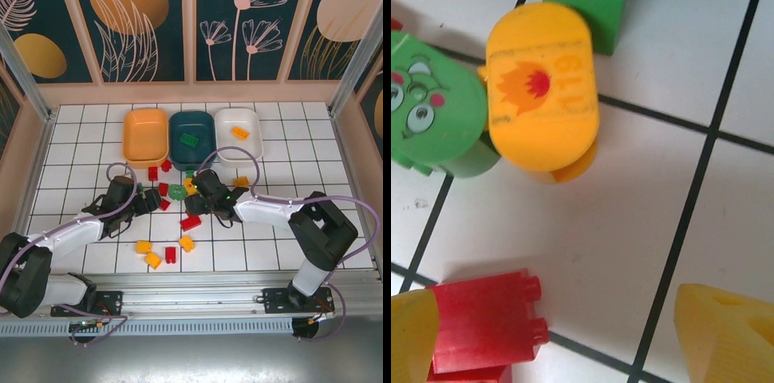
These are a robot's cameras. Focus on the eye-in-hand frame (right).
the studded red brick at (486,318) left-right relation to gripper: left
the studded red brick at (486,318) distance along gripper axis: 2.0 centimeters
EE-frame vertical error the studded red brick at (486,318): 2.8 centimeters down
